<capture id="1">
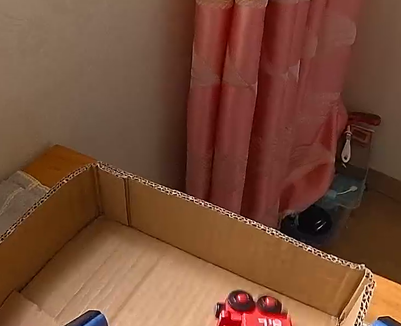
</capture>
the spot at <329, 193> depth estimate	104 cm
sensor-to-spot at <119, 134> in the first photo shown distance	63 cm
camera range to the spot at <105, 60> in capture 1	54 cm
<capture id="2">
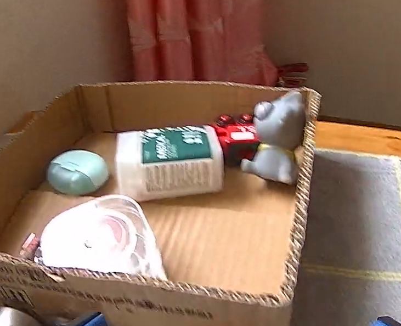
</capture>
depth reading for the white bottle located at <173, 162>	31 cm
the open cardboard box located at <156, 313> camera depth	20 cm
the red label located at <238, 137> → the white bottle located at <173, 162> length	8 cm
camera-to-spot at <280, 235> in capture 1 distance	29 cm
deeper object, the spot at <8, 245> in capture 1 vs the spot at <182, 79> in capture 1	The spot at <182, 79> in capture 1
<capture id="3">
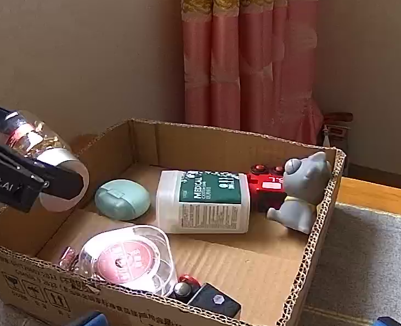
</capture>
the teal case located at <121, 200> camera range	40 cm
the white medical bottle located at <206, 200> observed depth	36 cm
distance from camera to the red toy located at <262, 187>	40 cm
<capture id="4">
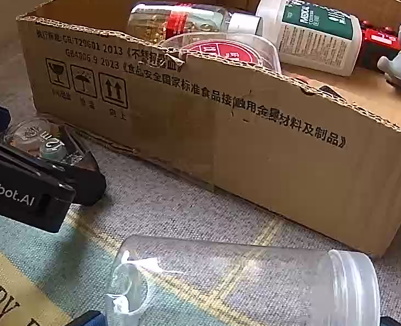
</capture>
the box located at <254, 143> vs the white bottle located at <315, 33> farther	The white bottle
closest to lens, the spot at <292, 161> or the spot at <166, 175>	The spot at <292, 161>
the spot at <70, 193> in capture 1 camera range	33 cm
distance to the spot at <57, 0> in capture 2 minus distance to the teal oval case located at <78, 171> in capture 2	24 cm
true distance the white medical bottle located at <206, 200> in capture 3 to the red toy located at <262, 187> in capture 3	7 cm
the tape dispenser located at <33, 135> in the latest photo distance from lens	25 cm
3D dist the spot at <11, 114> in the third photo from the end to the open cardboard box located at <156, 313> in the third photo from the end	44 cm
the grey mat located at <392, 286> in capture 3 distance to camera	32 cm
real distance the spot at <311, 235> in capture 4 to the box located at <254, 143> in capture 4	6 cm
